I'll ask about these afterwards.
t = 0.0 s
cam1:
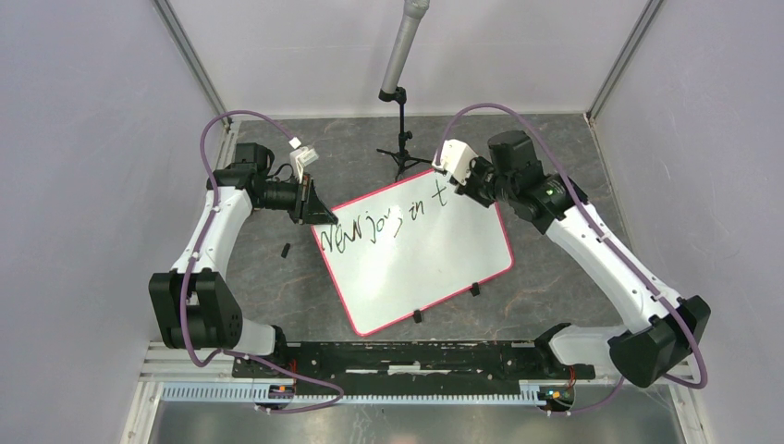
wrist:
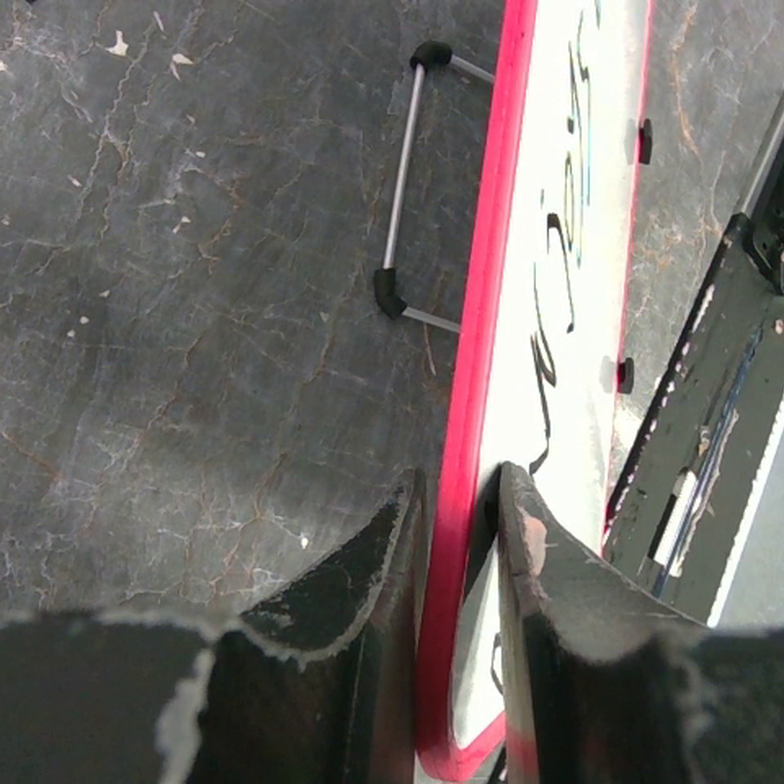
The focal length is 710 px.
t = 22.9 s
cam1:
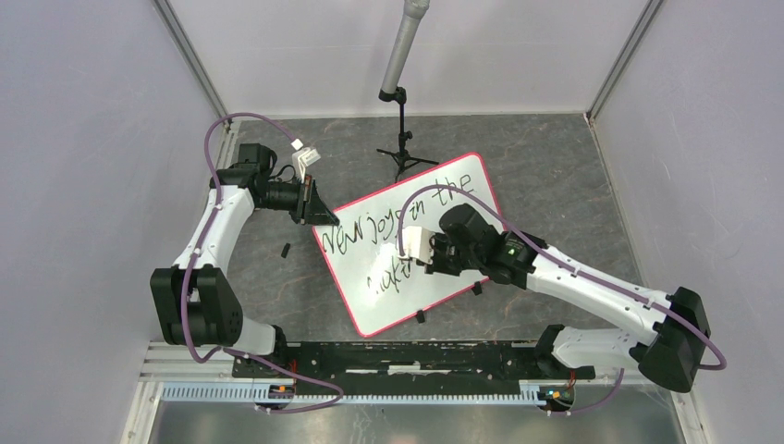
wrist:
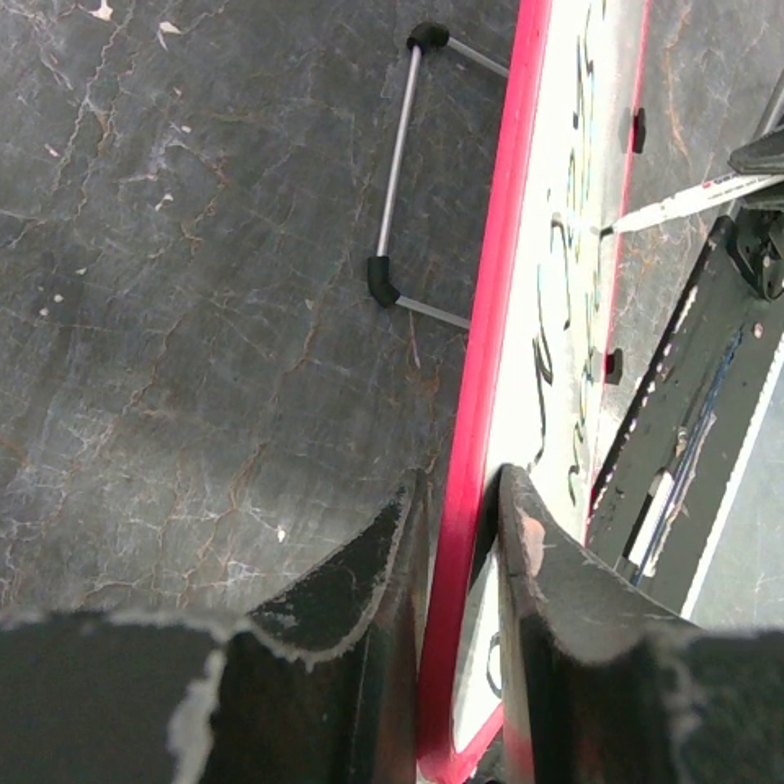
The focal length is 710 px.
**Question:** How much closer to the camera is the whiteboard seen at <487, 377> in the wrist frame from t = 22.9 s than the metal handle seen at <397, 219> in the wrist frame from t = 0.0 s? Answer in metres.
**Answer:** 0.244 metres

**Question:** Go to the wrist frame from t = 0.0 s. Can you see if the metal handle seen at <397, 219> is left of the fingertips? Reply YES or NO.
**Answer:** YES

